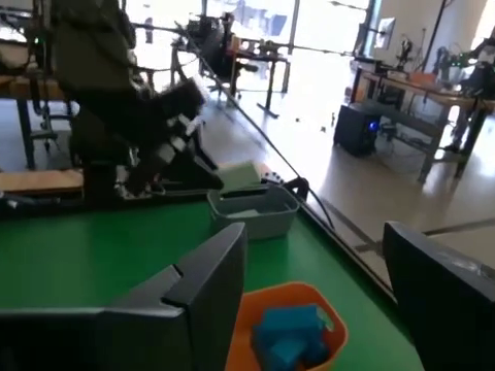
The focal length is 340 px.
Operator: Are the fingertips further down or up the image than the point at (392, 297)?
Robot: In the image, the fingertips appear further up.
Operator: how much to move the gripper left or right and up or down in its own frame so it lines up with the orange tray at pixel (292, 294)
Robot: Move 1.0 cm left and 21.8 cm down.
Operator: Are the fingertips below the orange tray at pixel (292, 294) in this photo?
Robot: No.
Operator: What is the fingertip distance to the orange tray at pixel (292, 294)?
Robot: Close to 32.8 cm.
